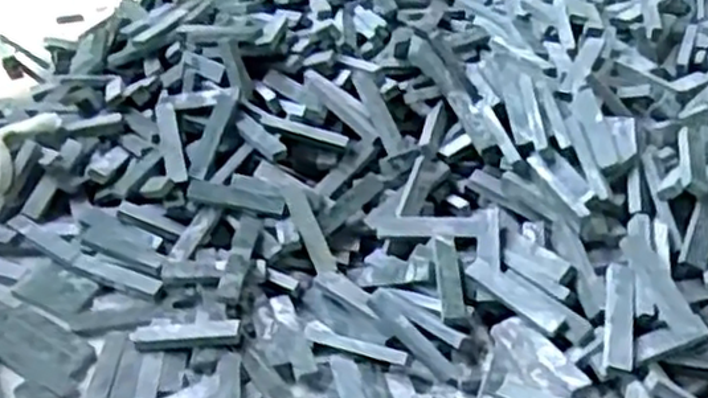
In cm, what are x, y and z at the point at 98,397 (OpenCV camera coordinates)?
(-14.3, 11.1, 51.9)

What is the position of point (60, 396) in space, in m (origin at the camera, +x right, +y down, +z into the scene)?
(-0.164, 0.110, 0.517)

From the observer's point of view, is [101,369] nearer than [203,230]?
Yes

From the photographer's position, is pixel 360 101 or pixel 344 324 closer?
pixel 344 324

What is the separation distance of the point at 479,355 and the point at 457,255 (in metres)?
0.06

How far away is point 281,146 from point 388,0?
0.18m

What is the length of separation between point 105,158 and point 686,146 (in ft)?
1.21

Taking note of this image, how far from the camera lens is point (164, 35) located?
70.3 cm

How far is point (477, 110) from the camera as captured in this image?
0.60 metres

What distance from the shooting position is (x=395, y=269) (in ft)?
1.86

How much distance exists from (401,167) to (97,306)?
208 mm

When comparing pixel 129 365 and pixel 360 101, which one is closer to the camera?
pixel 129 365

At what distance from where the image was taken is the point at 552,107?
57.5 cm

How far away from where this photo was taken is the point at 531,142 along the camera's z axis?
56.2 cm

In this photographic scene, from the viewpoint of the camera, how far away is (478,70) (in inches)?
24.67

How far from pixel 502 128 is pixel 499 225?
60 mm

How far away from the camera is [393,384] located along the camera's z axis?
52.8 cm

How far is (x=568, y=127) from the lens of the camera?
0.57 metres

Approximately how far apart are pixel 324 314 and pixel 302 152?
119 mm

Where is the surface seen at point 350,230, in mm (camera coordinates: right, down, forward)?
(-3, 20, 597)

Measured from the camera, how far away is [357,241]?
59.9 centimetres
